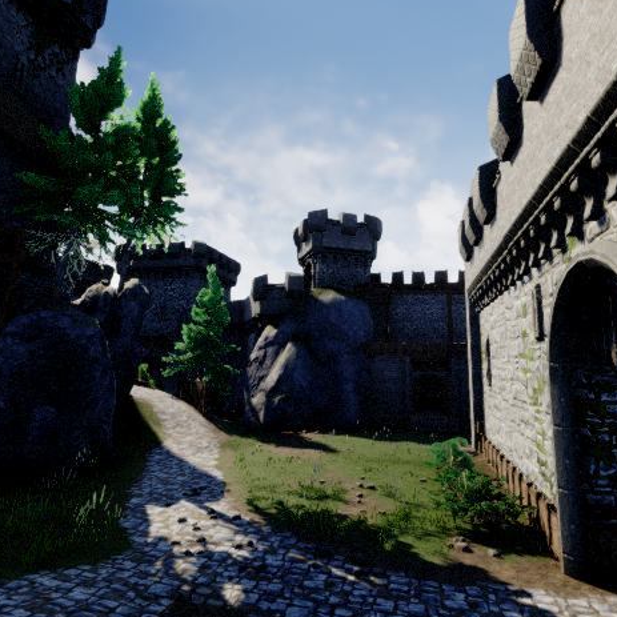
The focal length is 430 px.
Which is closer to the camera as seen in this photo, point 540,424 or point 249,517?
point 540,424

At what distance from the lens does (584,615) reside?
8.12 m

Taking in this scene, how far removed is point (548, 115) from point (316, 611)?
10731mm

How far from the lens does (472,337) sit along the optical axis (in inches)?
886

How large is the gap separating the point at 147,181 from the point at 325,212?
54.7 ft

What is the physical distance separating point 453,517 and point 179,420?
1748cm

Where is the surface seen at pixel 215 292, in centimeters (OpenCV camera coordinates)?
(-739, -136, 3391)

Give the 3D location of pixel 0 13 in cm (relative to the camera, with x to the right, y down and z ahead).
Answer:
(-1593, -1529, 2142)

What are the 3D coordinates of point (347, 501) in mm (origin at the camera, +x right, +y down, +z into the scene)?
(1275, 6285, 14347)

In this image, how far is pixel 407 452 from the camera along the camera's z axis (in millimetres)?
21384

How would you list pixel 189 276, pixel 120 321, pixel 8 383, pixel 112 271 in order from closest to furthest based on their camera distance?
pixel 8 383 → pixel 120 321 → pixel 189 276 → pixel 112 271

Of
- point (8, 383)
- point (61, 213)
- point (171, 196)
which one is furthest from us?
point (171, 196)

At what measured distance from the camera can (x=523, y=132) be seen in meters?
10.6

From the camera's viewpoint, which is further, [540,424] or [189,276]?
[189,276]

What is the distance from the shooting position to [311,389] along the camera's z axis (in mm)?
29376

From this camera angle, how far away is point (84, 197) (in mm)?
17852

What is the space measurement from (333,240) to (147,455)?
23.0 metres

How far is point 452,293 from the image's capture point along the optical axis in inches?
1469

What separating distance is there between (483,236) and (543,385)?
309 inches

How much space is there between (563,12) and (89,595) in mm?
13803

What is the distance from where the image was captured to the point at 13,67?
22226 mm

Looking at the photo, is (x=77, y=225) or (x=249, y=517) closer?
(x=249, y=517)

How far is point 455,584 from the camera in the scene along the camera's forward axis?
915cm
